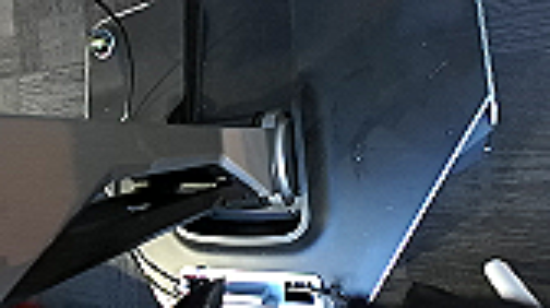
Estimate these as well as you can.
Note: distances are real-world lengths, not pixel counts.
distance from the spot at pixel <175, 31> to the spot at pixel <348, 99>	32.1 cm
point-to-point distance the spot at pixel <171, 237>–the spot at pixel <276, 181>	23.3 cm
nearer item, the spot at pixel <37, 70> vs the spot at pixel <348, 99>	the spot at pixel <348, 99>
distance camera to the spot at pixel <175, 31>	49.1 cm
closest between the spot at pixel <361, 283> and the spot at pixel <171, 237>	the spot at pixel <361, 283>
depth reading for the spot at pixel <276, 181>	32.5 cm
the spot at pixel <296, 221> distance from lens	39.9 cm
